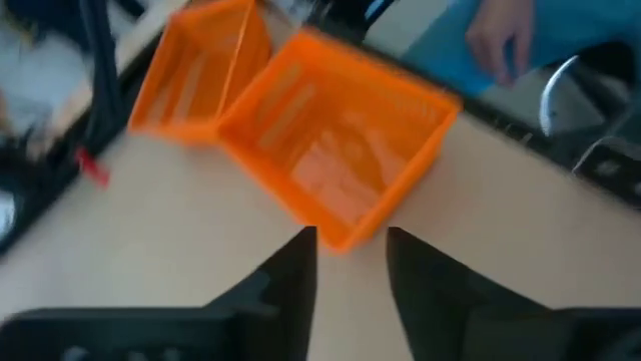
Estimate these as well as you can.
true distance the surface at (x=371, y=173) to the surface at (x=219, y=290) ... 15 cm.
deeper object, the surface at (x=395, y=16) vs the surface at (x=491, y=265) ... The surface at (x=395, y=16).
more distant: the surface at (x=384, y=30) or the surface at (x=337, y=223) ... The surface at (x=384, y=30).
